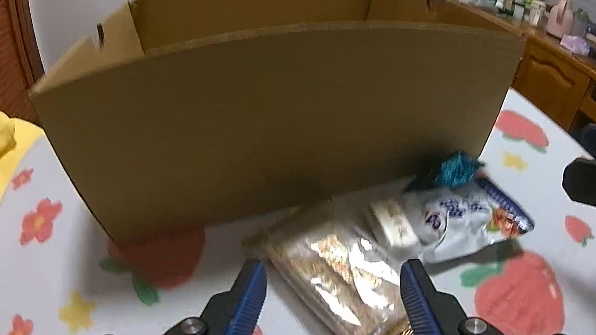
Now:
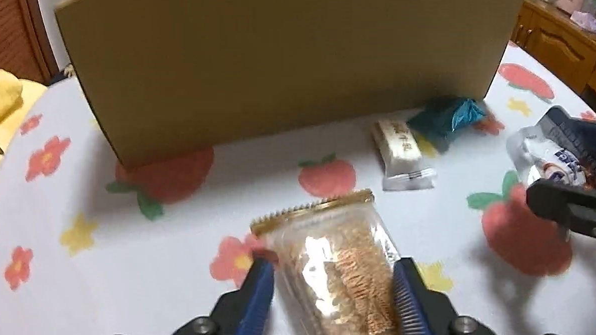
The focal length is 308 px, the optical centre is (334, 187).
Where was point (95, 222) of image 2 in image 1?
[93, 303]
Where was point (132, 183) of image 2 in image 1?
[126, 262]
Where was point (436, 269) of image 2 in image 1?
out of view
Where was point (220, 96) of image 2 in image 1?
[208, 183]
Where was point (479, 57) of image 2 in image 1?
[474, 120]
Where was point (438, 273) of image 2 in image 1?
out of view
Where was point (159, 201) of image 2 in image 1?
[154, 286]
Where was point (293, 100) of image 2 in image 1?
[284, 183]
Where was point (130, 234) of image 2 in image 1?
[128, 318]
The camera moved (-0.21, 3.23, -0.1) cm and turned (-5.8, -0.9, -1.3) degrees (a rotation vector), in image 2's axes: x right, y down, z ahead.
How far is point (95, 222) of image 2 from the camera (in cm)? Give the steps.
Match in image 1: (93, 303)
Lens distortion: too large to triangulate
Depth by eye ≈ 14.9 cm
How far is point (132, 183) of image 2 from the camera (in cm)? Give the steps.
Match in image 1: (126, 262)
Lens distortion: too large to triangulate
Depth by eye ≈ 17.1 cm
